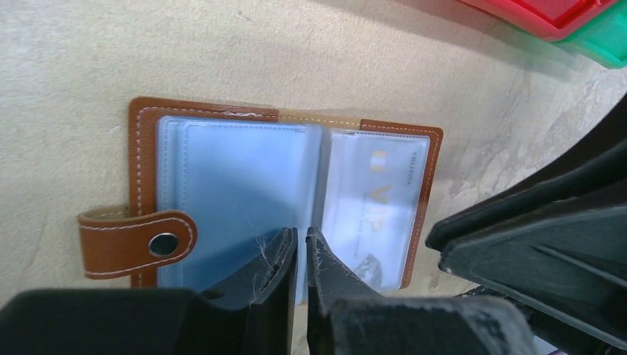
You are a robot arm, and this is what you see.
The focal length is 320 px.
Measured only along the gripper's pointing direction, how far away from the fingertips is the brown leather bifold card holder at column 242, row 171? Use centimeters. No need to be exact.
1

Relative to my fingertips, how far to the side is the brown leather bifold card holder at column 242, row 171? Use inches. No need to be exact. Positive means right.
-1

